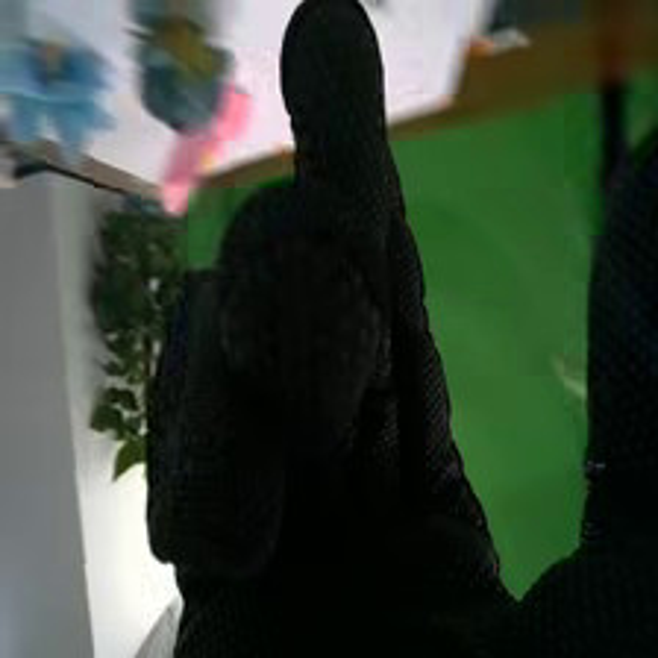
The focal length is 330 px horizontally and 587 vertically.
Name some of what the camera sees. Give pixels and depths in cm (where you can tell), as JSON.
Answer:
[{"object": "pink bloom", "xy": [207, 145]}, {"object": "blue bloom", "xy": [57, 92], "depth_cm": 16.7}, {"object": "blue-green bloom", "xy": [180, 77], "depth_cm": 15.5}]

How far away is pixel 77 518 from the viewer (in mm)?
2513

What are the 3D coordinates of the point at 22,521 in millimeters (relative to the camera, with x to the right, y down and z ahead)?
(-2362, 835, 2510)

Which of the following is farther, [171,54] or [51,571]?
[51,571]

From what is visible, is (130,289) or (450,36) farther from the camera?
(130,289)

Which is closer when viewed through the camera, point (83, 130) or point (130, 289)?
point (83, 130)

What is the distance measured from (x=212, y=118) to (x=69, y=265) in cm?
309.2

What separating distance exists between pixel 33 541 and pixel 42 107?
130.78 inches

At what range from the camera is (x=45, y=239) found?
245.6 centimetres

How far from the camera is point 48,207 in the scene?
245.1 centimetres

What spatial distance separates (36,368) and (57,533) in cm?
72.2

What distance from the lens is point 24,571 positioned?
8.263 feet

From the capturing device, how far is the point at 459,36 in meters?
0.218

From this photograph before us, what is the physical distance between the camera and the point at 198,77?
15.8 centimetres

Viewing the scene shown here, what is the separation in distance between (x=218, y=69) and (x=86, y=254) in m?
3.166

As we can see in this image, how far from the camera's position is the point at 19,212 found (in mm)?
2449

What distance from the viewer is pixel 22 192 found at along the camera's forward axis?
244.5 cm

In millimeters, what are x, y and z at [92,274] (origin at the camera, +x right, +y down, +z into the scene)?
(-1965, -239, 2697)
